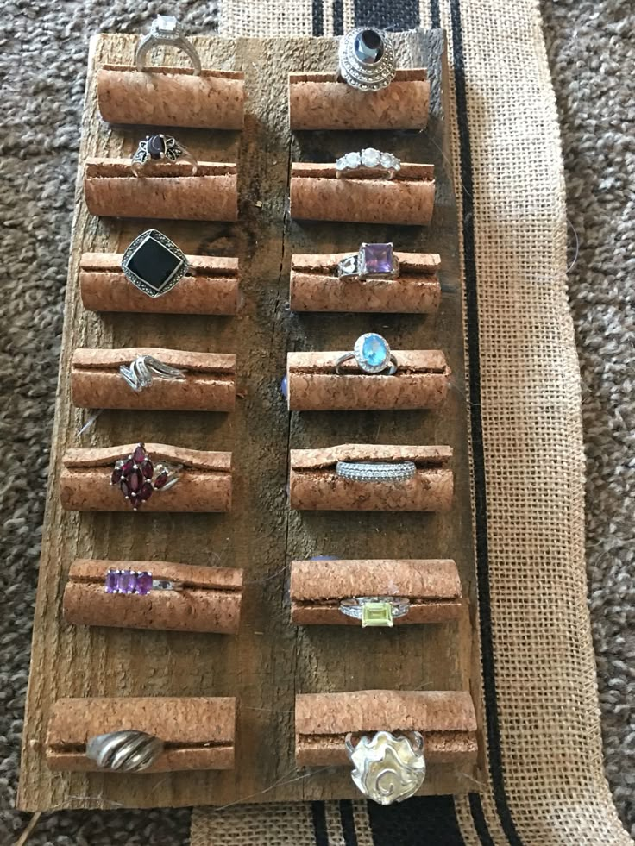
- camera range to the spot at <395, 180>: 35.3 cm
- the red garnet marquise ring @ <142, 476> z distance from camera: 32.8 cm
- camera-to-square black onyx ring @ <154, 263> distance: 33.6 cm
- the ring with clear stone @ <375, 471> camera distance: 32.7 cm
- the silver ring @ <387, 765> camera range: 31.2 cm
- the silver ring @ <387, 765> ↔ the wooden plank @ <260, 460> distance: 8.9 cm
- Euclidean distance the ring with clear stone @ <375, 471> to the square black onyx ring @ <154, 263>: 8.2 cm
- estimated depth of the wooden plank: 34.6 cm
